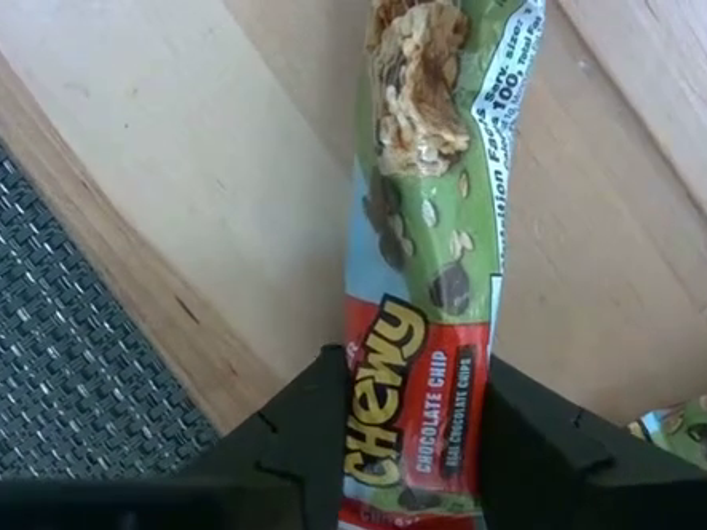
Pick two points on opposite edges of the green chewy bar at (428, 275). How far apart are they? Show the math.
Actual size ≈ 2.6 cm
Edge pixels: (345, 268), (501, 282)
Apparent size = √((501 - 345)² + (282 - 268)²) = 157 px
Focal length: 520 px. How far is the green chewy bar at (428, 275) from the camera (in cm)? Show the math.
Depth = focal length × actual size / apparent size = 520 × 2.6 / 157 = 8.6 cm
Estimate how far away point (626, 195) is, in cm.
10.6
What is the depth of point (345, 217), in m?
0.109
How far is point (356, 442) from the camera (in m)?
0.087
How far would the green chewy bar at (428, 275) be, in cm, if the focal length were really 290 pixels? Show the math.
Depth = focal length × actual size / apparent size = 290 × 2.6 / 157 = 4.8 cm
